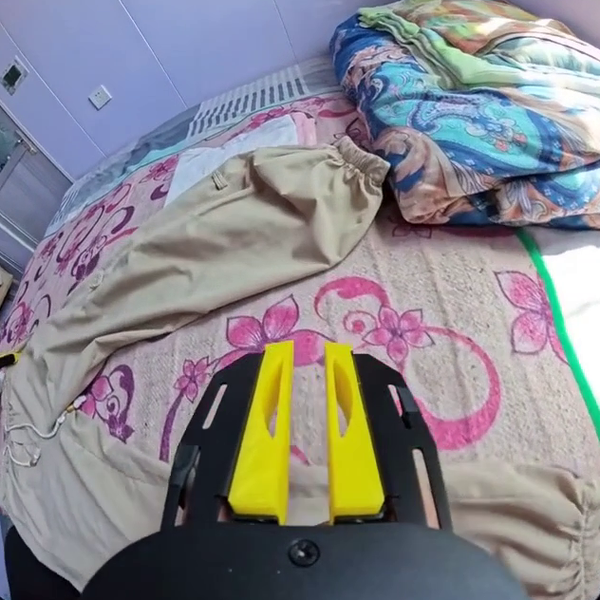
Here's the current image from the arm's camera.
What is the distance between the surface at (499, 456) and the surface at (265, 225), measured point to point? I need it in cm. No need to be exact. 34 centimeters
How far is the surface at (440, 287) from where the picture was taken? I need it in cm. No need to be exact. 24 centimeters
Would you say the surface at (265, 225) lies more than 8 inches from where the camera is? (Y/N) Y
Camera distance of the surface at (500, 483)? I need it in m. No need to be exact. 0.13 meters
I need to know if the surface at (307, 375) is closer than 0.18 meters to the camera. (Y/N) N
